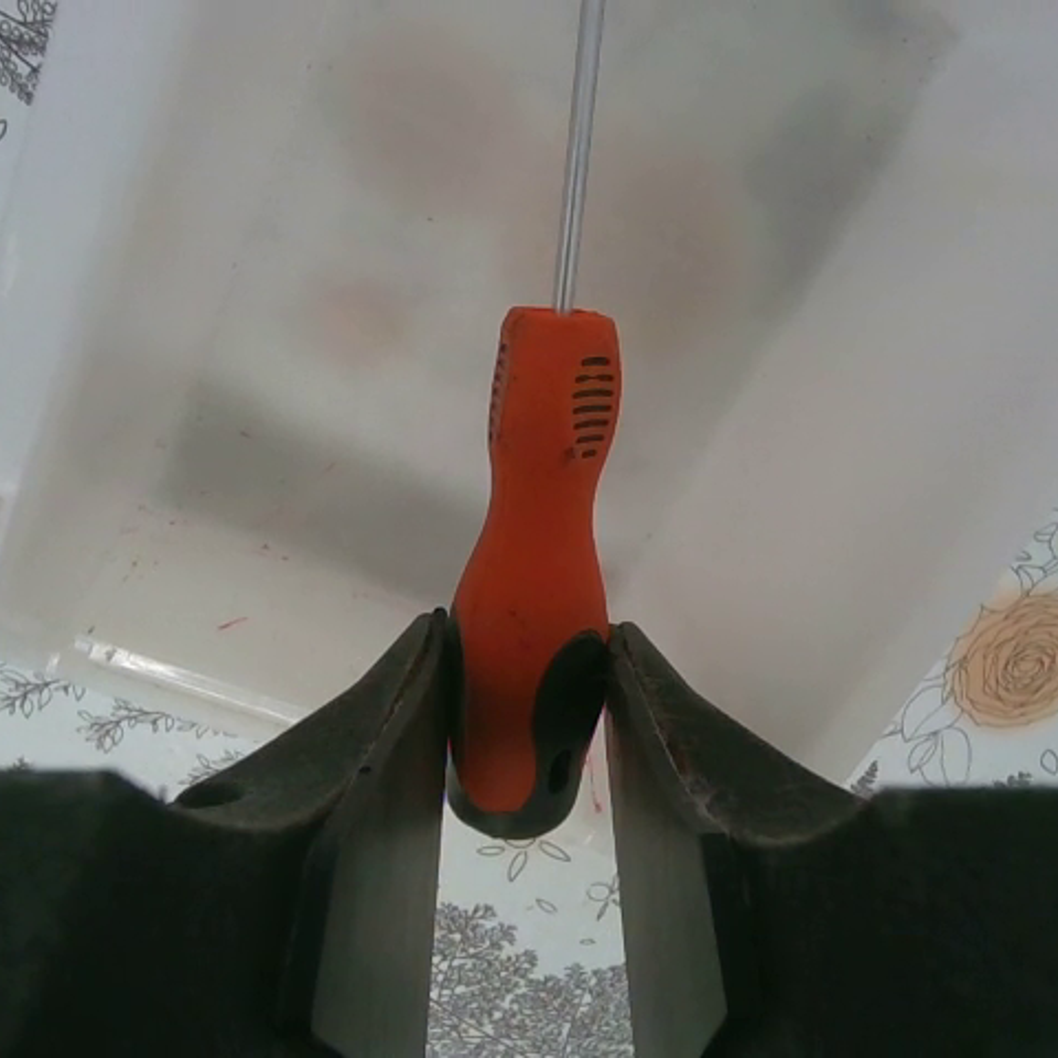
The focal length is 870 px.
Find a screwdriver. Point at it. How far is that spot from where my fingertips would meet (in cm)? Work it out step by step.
Where the fingertips would meet: at (529, 637), depth ≈ 14.9 cm
Screwdriver: at (527, 607), depth ≈ 12.3 cm
Ahead = object depth - fingertip depth = 12.3 - 14.9 = -2.6 cm
Right of the fingertips ≈ 0.0 cm
Down from the fingertips ≈ -0.8 cm
Straight-line distance = √(ahead² + right² + down²) = √((-2.6)² + 0.0² + (-0.8)²) = 2.7 cm
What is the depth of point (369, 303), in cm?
16.4
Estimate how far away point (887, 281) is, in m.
0.172
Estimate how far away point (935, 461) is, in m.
0.190
